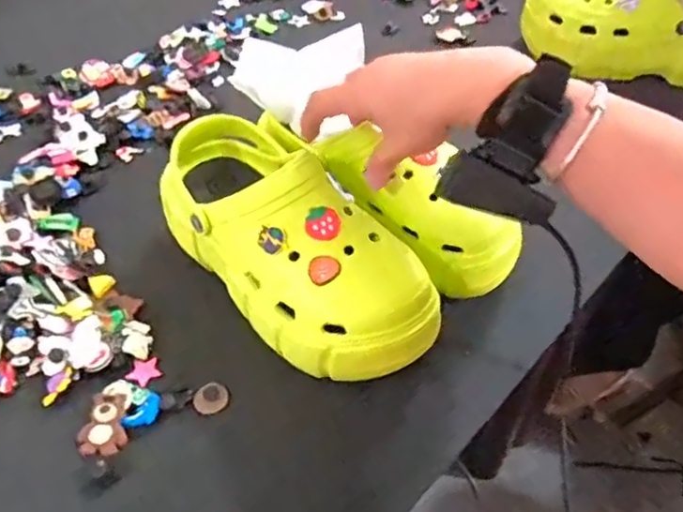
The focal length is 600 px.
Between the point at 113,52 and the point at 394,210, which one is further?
the point at 113,52

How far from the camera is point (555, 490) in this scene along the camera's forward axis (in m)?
1.12

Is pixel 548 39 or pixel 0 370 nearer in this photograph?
pixel 0 370

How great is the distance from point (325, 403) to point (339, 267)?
123 mm

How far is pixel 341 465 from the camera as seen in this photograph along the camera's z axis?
1.523ft

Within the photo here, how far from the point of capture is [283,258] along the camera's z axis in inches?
16.93

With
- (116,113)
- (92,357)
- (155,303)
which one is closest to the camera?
(92,357)

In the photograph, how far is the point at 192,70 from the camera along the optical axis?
2.329 ft

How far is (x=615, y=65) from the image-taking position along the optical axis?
0.69 metres

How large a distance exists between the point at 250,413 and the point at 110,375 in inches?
4.31

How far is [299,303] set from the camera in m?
0.42

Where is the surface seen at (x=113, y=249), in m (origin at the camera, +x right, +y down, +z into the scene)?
(-0.202, -0.005, 0.548)

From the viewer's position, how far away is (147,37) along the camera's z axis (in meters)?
0.77

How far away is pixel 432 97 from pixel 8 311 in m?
0.36

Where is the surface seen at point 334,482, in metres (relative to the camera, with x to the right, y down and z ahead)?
(-0.005, 0.173, 0.459)

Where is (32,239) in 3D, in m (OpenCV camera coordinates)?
(-0.262, -0.014, 0.529)

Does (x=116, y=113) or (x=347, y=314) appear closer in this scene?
(x=347, y=314)

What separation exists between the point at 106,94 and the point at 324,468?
0.48 m

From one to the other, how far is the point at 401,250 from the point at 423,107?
0.11m

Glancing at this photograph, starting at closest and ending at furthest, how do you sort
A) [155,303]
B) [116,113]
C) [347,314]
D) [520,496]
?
[347,314] → [155,303] → [116,113] → [520,496]

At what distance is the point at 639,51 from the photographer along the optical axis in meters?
0.68

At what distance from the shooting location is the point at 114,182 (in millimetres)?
604

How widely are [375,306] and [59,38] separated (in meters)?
0.59
